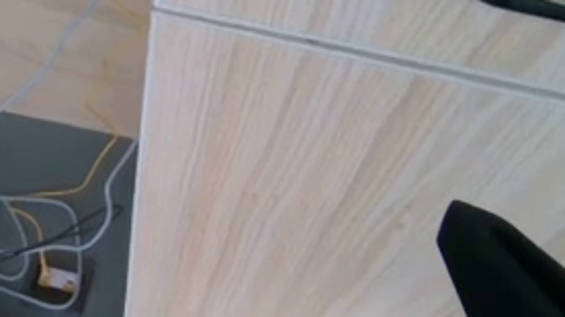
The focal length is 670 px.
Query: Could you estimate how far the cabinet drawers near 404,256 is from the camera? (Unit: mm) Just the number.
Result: 586
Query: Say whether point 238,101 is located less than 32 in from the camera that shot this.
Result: yes
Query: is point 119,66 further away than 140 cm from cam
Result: no
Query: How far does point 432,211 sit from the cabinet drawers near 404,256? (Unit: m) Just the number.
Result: 0.07
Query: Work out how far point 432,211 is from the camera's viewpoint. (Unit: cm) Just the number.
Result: 53
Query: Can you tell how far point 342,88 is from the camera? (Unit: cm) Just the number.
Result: 44
